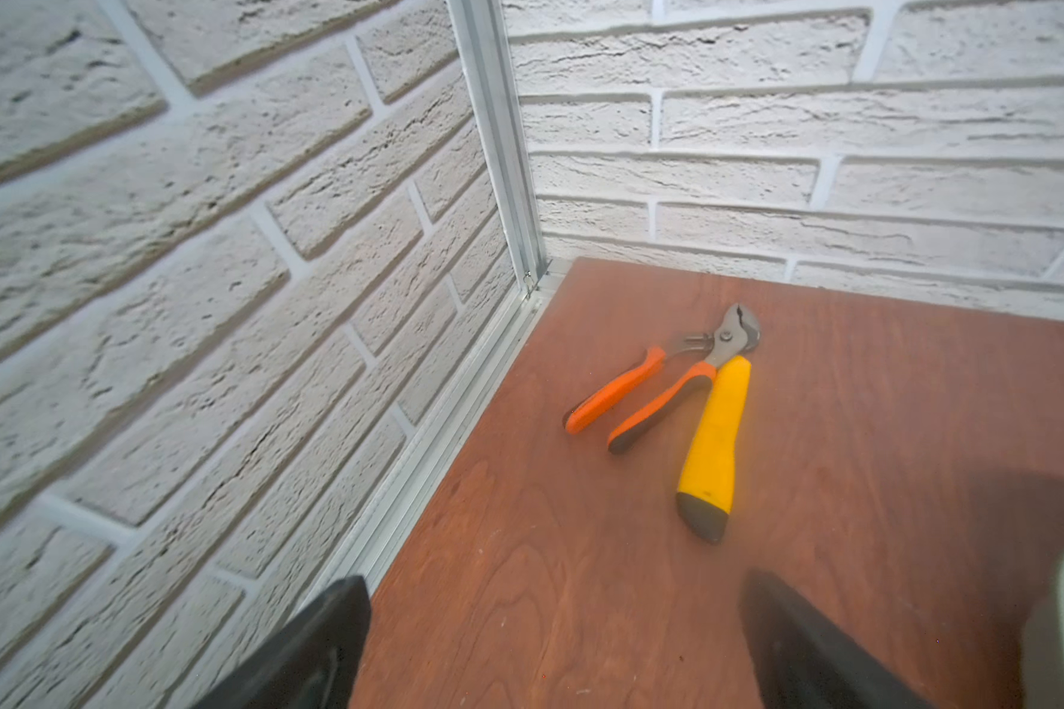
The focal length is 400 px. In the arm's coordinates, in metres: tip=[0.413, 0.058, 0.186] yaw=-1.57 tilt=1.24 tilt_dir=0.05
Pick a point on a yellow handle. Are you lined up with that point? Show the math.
Yellow handle: at (716, 438)
Spot straight below the gripper: (609, 694)
Error right in the picture ≈ 0.091 m
Error up in the picture ≈ 0.136 m
Picture right, in the arm's axes = (cos(yaw), sin(yaw)) = (cos(-1.57), sin(-1.57)) = (0.001, -1.000)
Picture up, in the arm's axes = (-sin(yaw), cos(yaw)) = (1.000, 0.001)
Move = error right * picture right + error up * picture up = 0.091 * (0.001, -1.000) + 0.136 * (1.000, 0.001) = (0.136, -0.091) m
New position = tip + move = (0.413, 0.058) + (0.136, -0.091) = (0.549, -0.033) m
Length of the move = sqrt(0.136^2 + (-0.091)^2) = 0.164 m
Lined up (within 0.02 m)? 0.164 >= 0.02, so no
